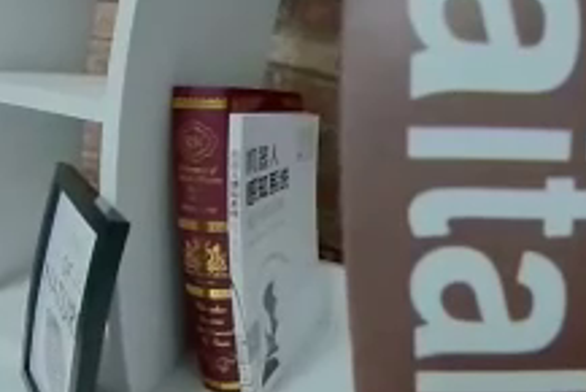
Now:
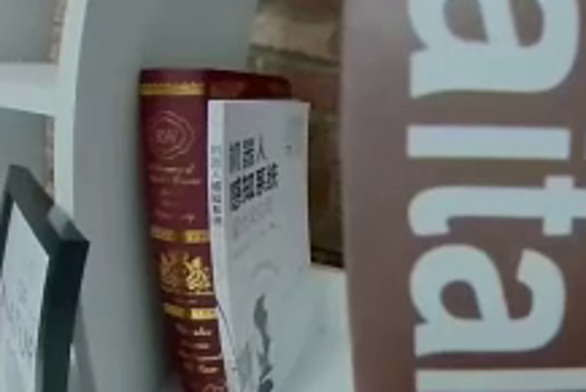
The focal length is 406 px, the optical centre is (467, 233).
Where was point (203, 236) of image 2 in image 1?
[223, 226]
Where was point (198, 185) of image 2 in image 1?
[220, 183]
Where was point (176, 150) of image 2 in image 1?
[202, 153]
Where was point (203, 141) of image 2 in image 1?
[225, 147]
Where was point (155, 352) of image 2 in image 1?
[176, 328]
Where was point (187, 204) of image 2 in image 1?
[210, 199]
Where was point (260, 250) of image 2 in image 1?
[272, 241]
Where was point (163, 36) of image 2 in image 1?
[193, 57]
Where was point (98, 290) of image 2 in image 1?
[131, 271]
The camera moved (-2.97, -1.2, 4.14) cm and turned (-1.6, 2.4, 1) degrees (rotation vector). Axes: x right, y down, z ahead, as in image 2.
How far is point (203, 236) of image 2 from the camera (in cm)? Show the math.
In image 1: (223, 226)
Lens distortion: too large to triangulate
Depth: about 24.6 cm
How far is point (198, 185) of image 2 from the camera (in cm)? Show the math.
In image 1: (220, 183)
Lens distortion: too large to triangulate
Depth: about 23.5 cm
